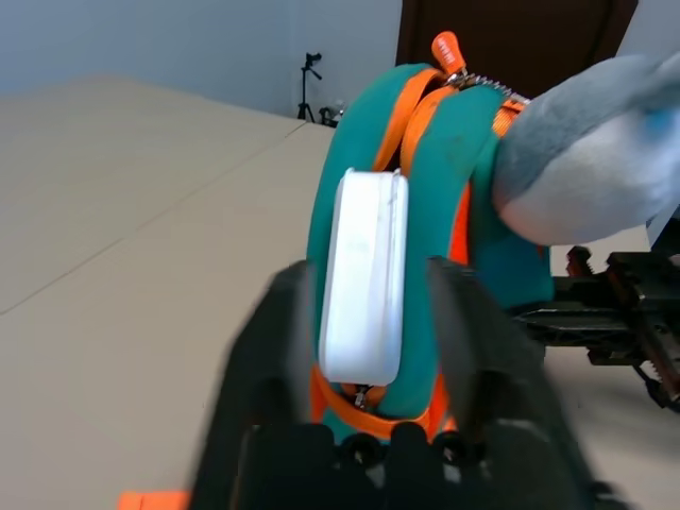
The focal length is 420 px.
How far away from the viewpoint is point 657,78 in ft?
0.463

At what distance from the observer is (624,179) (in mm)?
150

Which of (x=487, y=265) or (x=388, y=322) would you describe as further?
(x=487, y=265)

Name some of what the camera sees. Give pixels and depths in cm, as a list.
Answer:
- pencil case [364, 277]: 14.8 cm
- backpack [468, 211]: 19.8 cm

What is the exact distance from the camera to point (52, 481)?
271mm

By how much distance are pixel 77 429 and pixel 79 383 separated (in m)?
0.043

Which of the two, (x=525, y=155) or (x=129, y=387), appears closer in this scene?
(x=525, y=155)

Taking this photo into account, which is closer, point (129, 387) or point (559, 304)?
point (559, 304)

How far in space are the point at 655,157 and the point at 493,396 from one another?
0.123m

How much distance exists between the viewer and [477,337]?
84 mm

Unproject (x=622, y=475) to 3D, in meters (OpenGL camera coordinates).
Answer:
(0.209, -0.162, -0.309)

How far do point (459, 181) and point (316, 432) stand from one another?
0.141 metres

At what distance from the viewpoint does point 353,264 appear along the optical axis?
149mm

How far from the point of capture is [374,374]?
0.160 m

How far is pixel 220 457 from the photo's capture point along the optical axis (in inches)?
2.48

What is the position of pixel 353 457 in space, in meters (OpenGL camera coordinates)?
(0.002, -0.030, -0.063)

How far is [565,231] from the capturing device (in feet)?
0.586

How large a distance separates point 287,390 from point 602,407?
0.380 metres
